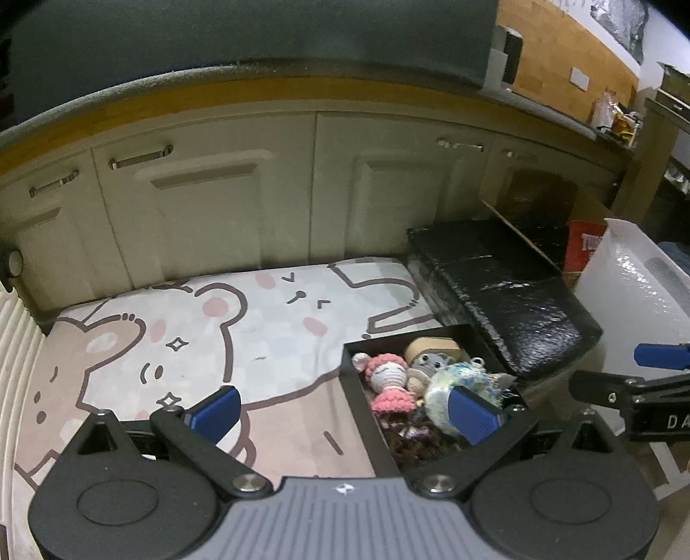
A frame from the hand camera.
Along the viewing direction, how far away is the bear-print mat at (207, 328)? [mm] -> ~479 millimetres.
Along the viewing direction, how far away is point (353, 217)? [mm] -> ~574 millimetres.
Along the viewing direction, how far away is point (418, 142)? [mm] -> ~494 millimetres.
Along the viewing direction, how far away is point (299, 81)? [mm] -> ~343 millimetres.
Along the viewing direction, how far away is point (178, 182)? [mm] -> ~419 millimetres.
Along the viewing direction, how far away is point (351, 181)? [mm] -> ~519 millimetres.
